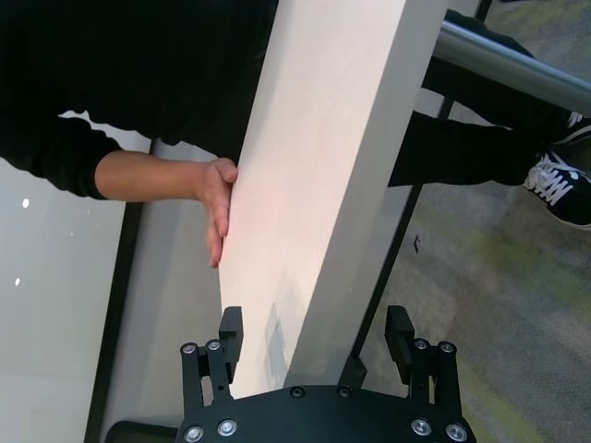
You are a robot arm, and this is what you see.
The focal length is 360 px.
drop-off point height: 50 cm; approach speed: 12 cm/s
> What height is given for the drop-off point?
50 cm
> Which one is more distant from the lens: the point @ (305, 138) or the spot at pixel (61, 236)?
The spot at pixel (61, 236).
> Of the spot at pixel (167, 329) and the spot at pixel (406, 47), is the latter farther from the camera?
No.
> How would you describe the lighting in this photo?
It is uneven, with the pale surface in the middle brightly lit and the dark clothing nearly black.
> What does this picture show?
A black two-fingered gripper is in front of a long, pale, box-like object, with a person in dark clothing resting a hand against its side and patterned carpet to the right.
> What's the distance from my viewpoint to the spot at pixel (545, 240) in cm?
Around 88.9 centimeters.
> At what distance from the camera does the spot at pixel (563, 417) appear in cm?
Around 76.6 centimeters.
